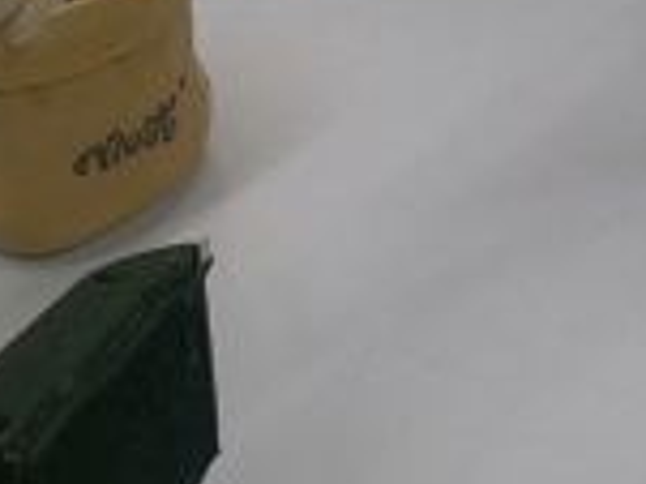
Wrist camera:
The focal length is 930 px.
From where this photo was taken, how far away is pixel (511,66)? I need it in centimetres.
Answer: 34 cm
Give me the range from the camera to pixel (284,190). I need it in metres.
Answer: 0.30 m
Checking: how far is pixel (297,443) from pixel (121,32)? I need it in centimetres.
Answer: 11 cm
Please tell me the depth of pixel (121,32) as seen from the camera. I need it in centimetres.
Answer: 24 cm
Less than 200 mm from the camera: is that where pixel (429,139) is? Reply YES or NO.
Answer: NO
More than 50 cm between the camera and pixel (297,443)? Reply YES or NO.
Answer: NO
